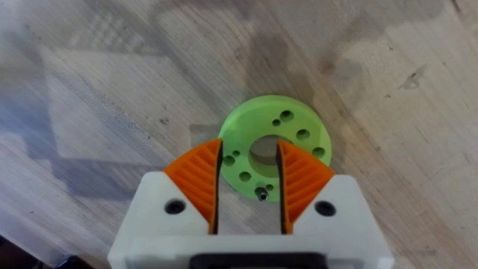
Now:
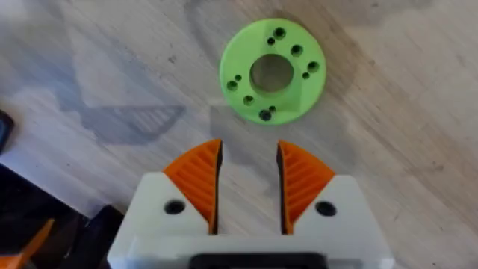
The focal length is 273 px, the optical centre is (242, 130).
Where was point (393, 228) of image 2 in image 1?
out of view
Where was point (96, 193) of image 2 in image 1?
[62, 242]
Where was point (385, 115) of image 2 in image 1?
[384, 199]
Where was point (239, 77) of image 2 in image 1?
[237, 152]
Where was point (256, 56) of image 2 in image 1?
[258, 134]
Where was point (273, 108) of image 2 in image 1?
[271, 186]
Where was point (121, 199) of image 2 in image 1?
[89, 250]
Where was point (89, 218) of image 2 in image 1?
[52, 267]
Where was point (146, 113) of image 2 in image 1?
[128, 171]
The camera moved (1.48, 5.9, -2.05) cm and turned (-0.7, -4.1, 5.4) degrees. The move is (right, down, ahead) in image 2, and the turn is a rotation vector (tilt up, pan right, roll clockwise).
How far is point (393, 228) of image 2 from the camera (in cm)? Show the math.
Same point in image 1: out of view, so can't triangulate
Estimated depth ≈ 31.1 cm
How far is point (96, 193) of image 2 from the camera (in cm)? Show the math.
Same point in image 1: (62, 242)
Lens distortion: small
Corrected for the turn = (62, 242) rotated by (0.7, 4.1, -5.4) degrees = (100, 248)
Shift in y = 248 - 193 = 55 px
Pixels from centre = 248 - 130 = 118 px
Depth = (focal length * move down - pixels from centre * move ahead) / shift = (273 * 5.9 - 118 * (-2.05)) / 55 = (1610.7 - (-241.9)) / 55 = 1852.6 / 55 = 33.7 cm
